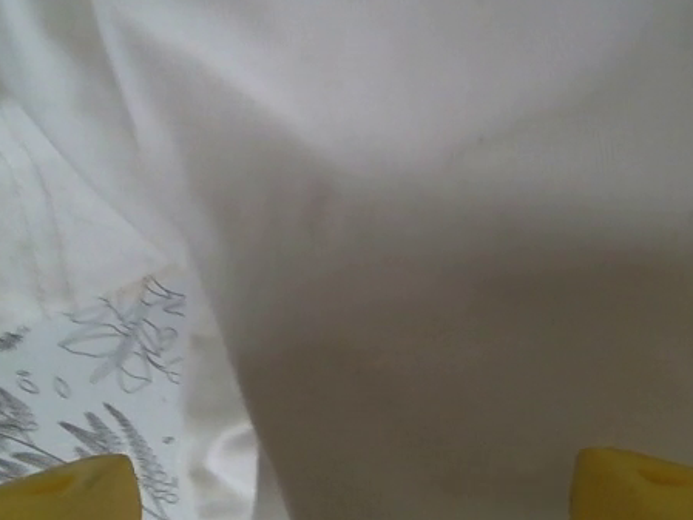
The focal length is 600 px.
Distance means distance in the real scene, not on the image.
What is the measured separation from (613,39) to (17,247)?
6.03 inches

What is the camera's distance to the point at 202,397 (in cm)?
14.5

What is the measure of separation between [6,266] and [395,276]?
0.342 ft

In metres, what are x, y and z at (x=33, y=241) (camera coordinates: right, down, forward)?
(-0.082, -0.005, 0.158)

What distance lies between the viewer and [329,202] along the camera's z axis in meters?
0.137

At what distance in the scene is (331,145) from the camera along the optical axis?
5.40 inches

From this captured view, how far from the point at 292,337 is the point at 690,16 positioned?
0.108 meters

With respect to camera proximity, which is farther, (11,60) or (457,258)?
(11,60)

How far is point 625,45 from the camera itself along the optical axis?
0.407 ft

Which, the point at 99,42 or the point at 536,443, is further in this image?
the point at 99,42

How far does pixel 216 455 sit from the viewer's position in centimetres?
14.3

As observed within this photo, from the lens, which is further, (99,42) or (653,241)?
(99,42)

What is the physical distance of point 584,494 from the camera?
3.59 inches

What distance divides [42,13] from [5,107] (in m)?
0.027

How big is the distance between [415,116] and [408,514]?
0.087 m

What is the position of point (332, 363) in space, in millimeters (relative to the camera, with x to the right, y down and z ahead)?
(-3, 23, 136)

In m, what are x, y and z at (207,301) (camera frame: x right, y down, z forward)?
(-0.033, 0.010, 0.146)

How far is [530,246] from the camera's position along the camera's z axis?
0.126 m

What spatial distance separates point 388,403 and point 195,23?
10.2cm

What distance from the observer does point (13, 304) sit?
15.8cm

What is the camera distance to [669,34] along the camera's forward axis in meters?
0.123
